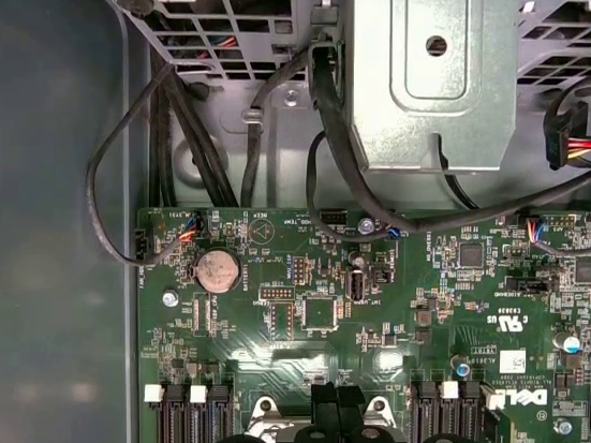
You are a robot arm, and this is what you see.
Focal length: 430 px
1. How far does the spot at (204, 201) sit from the spot at (377, 226)? Give it in cm. Just the number.
9.0
2. Given the spot at (71, 111) and the spot at (410, 355), return the one farther from the camera.
spot at (410, 355)
3. Is the spot at (377, 226) or the spot at (233, 44) the nearer one?
spot at (233, 44)
